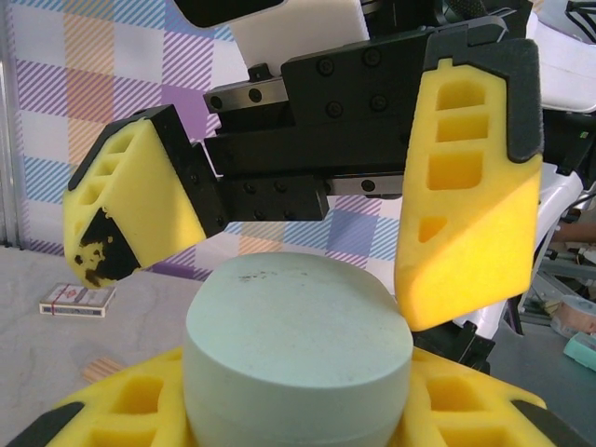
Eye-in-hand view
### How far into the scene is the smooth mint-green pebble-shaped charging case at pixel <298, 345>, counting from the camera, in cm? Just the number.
5.5

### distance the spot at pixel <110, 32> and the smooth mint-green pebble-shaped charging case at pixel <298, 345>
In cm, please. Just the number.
75.3

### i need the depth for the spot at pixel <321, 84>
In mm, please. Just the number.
128

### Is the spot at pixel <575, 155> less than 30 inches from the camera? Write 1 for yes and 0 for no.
1

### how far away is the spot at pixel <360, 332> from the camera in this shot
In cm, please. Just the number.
6.2

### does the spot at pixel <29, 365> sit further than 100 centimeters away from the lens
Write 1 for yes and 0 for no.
0

